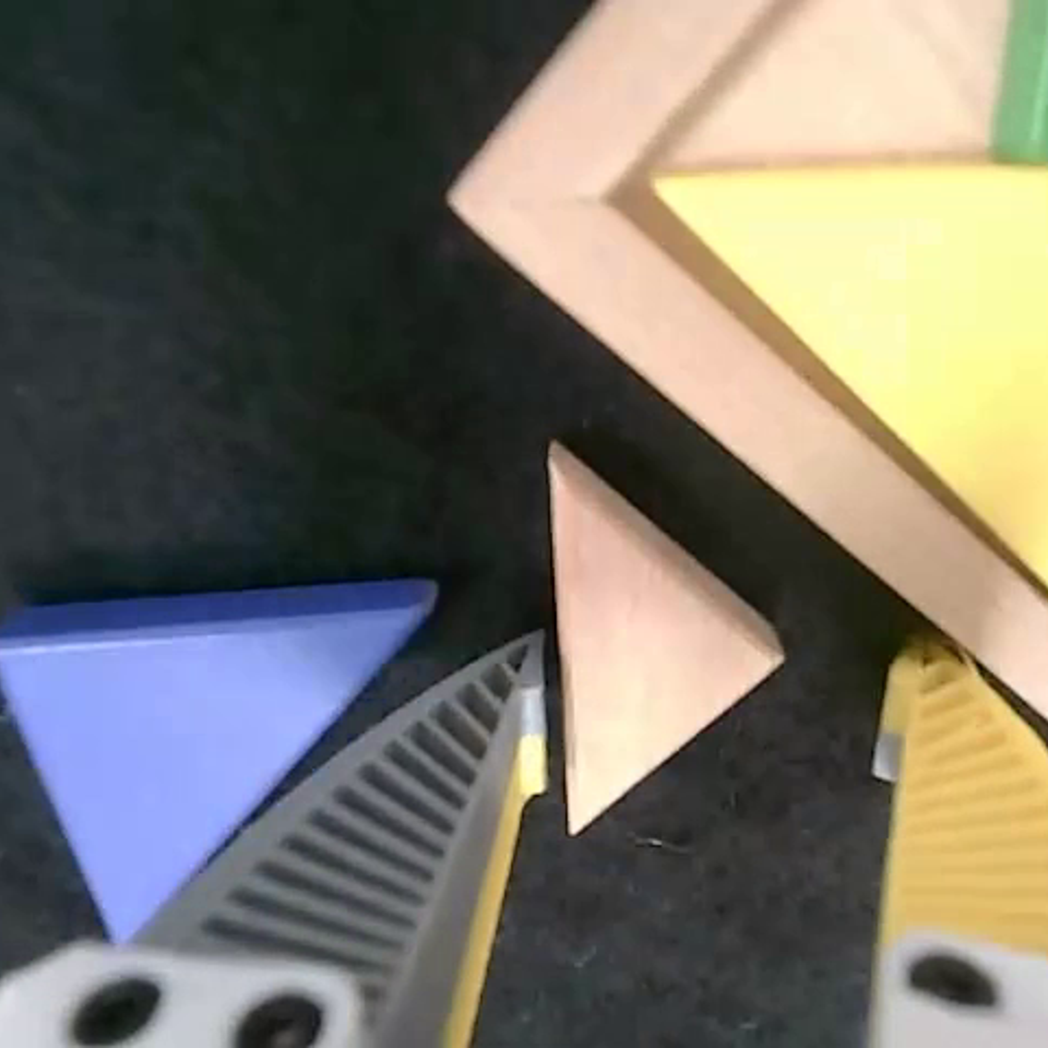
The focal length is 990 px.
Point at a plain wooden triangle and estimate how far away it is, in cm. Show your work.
Pixel: (640, 645)
Opposite edges: (557, 638), (771, 626)
Apparent span = sqrt((771 - 557)^2 + (638 - 626)^2) = 214 px
Physical span: about 2.4 cm
Depth = focal length * physical span / apparent span = 990 * 2.4 / 214 = 11.1 cm
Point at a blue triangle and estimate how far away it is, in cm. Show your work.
Pixel: (180, 708)
Opposite edges: (103, 600), (285, 773)
Apparent span = sqrt((285 - 103)^2 + (773 - 600)^2) = 251 px
Physical span: about 2.7 cm
Depth = focal length * physical span / apparent span = 990 * 2.7 / 251 = 10.6 cm
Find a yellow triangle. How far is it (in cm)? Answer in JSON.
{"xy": [1040, 372], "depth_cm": 9.7}
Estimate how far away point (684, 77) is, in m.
0.085
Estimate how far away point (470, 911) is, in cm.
9.3
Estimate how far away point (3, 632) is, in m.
0.104
